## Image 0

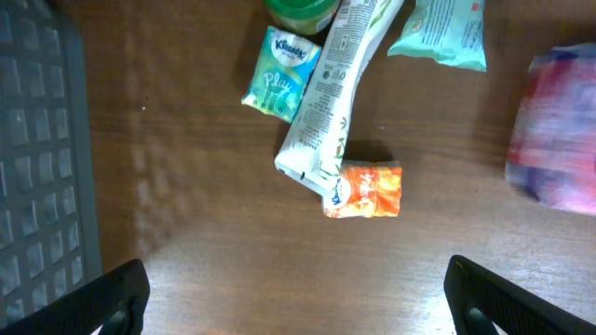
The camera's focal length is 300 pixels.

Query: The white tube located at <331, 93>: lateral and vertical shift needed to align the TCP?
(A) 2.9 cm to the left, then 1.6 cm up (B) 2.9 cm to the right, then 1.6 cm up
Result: (B)
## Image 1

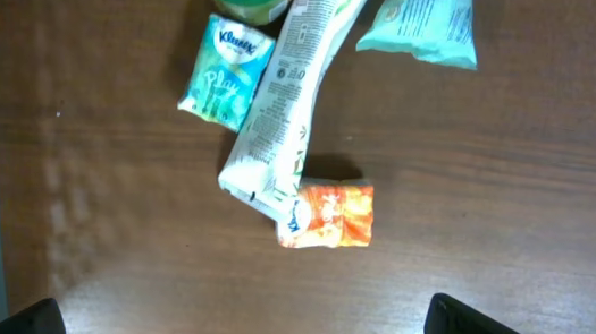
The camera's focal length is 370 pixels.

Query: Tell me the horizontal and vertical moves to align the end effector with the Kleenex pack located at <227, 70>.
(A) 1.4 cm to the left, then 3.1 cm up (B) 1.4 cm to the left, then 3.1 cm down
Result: (A)
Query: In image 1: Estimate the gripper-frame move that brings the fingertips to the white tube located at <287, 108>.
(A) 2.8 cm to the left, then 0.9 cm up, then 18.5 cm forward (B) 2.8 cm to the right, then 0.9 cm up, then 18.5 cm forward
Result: (B)
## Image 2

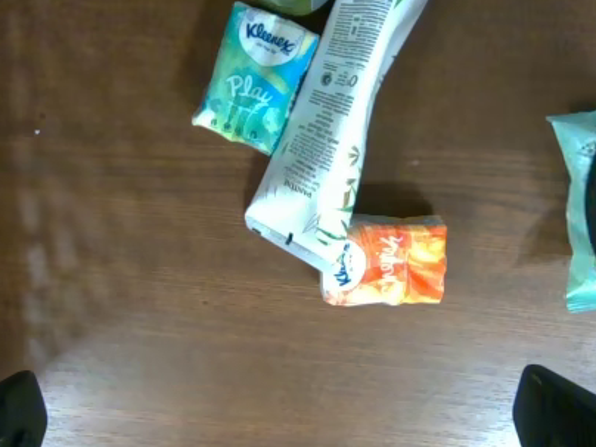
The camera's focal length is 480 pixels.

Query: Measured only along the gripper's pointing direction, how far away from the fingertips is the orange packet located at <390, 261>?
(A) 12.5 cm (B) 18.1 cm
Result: (B)
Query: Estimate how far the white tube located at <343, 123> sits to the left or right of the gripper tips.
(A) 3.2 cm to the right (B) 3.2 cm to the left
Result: (A)
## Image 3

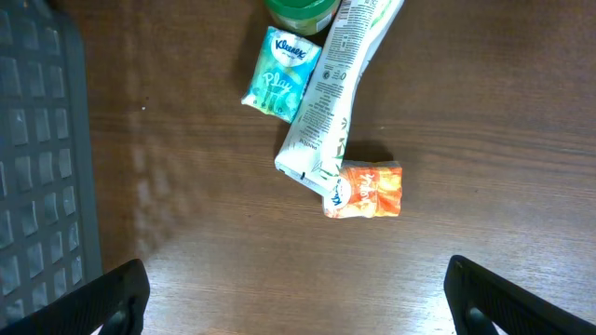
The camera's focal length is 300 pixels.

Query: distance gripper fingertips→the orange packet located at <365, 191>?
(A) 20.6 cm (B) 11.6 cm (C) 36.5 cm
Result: (A)
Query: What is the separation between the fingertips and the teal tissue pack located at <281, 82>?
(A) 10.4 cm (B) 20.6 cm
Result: (B)
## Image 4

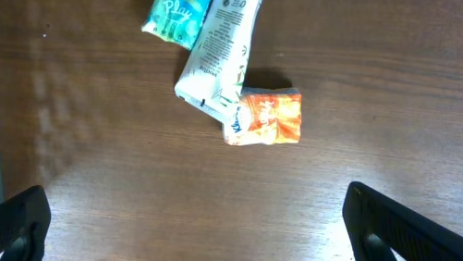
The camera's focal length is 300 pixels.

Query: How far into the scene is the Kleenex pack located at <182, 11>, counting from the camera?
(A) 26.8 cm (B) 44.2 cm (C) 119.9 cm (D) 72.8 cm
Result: (A)
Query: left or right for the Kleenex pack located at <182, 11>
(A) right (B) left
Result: (B)
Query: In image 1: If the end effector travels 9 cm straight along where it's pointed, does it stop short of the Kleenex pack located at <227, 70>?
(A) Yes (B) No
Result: (A)
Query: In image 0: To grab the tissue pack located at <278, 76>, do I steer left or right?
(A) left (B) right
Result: (A)
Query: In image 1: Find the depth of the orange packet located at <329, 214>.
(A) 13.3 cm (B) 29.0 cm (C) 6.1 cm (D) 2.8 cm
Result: (B)
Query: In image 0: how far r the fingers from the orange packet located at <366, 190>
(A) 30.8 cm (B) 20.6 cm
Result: (B)
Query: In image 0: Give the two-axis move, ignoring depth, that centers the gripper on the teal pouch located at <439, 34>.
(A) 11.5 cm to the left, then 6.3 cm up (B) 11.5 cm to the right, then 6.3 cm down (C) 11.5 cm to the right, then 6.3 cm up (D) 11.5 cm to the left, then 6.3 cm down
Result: (C)
